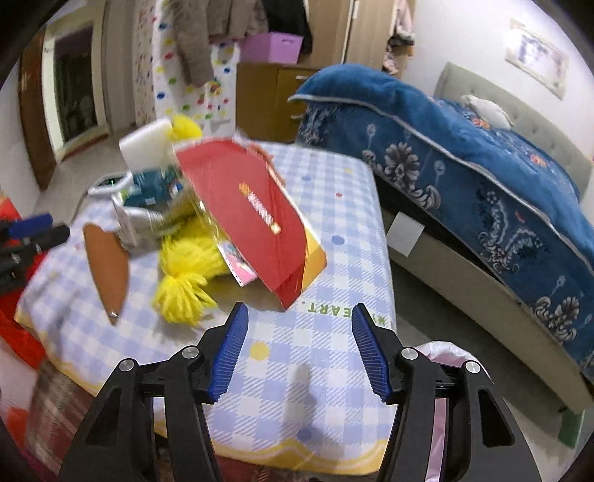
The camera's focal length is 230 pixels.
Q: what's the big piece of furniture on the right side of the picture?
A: a bed
Q: What's the depth to the pink-lined trash bin at (449, 356)? Reply in plain English.
A: The distance from the camera to the pink-lined trash bin at (449, 356) is 318 mm.
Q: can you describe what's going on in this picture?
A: a gripper with two black fingers reaches over a cloth-covered table piled with assorted items in a bedroom.
Q: Find the distance between the red box at (252, 215) and the pink-lined trash bin at (449, 356). Reply in plain English.
A: The estimated distance from the pink-lined trash bin at (449, 356) to the red box at (252, 215) is 402 mm.
Q: Please tell me the depth of the blue-covered bed at (482, 178) as seen from the camera. Reply in plain English.
A: Along the camera's viewing axis, the blue-covered bed at (482, 178) is 332 mm out.
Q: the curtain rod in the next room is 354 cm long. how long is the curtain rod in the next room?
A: 354 cm
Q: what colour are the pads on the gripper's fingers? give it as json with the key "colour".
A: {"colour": "blue"}
Q: What's the camera depth reading for the red box at (252, 215)? Reply in plain English.
A: The distance from the camera to the red box at (252, 215) is 179 mm.
